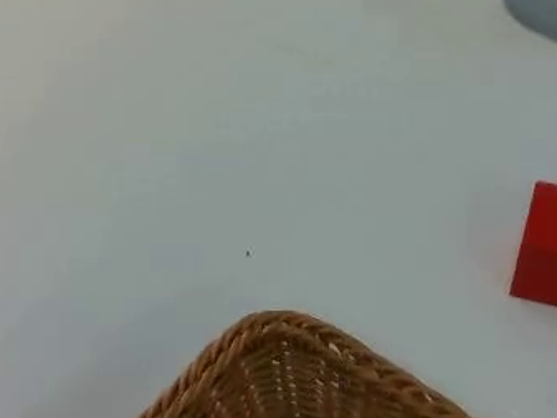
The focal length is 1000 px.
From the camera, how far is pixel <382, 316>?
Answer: 56.9 cm
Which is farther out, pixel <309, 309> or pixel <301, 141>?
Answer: pixel <301, 141>
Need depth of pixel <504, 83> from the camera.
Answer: 70.0 cm
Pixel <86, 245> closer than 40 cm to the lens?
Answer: no
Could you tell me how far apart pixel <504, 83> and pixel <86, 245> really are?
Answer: 30.4 cm
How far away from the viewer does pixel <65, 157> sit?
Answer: 65.8 cm
